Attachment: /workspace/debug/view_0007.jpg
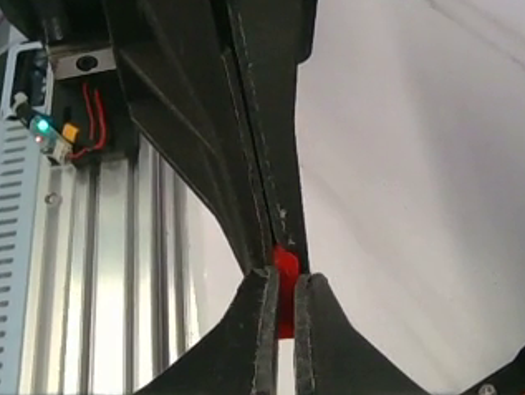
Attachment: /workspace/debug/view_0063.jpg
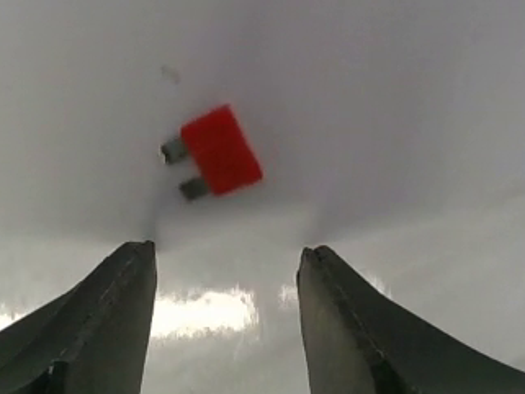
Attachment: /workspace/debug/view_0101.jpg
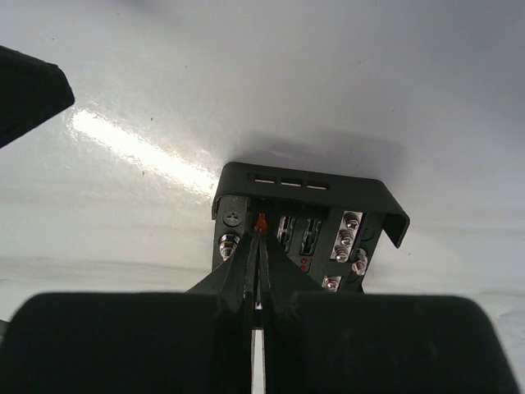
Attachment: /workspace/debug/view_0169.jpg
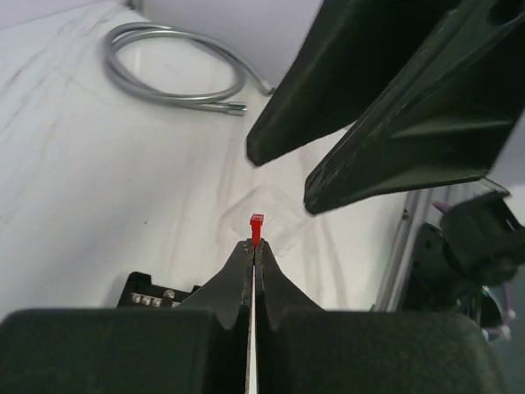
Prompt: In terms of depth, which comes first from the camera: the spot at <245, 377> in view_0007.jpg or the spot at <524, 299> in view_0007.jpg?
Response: Between the spot at <245, 377> in view_0007.jpg and the spot at <524, 299> in view_0007.jpg, the lens is nearest to the spot at <245, 377> in view_0007.jpg.

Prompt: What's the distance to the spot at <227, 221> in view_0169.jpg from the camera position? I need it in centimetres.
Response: The spot at <227, 221> in view_0169.jpg appears at a camera distance of 43.9 cm.

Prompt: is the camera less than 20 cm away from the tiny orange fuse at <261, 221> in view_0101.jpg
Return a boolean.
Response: True

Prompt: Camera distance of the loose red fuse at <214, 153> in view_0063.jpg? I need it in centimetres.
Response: Along the camera's viewing axis, the loose red fuse at <214, 153> in view_0063.jpg is 14.7 cm out.

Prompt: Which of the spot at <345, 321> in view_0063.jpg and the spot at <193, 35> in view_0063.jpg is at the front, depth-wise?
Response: Of the spot at <345, 321> in view_0063.jpg and the spot at <193, 35> in view_0063.jpg, the lower depth value goes to the spot at <345, 321> in view_0063.jpg.

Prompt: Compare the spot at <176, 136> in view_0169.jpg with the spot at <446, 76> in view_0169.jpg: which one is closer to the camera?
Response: Checking the spot at <176, 136> in view_0169.jpg against the spot at <446, 76> in view_0169.jpg, the one with less depth is the spot at <446, 76> in view_0169.jpg.

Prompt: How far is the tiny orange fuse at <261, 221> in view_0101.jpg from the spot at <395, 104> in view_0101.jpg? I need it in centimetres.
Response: The direct distance between the tiny orange fuse at <261, 221> in view_0101.jpg and the spot at <395, 104> in view_0101.jpg works out to 8.2 cm.

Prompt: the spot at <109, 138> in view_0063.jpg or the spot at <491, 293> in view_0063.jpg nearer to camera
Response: Between the spot at <109, 138> in view_0063.jpg and the spot at <491, 293> in view_0063.jpg, the one closer to the camera is the spot at <109, 138> in view_0063.jpg.

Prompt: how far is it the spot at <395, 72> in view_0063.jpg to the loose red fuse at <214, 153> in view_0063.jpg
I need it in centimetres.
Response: distance from the spot at <395, 72> in view_0063.jpg to the loose red fuse at <214, 153> in view_0063.jpg is roughly 4.4 cm

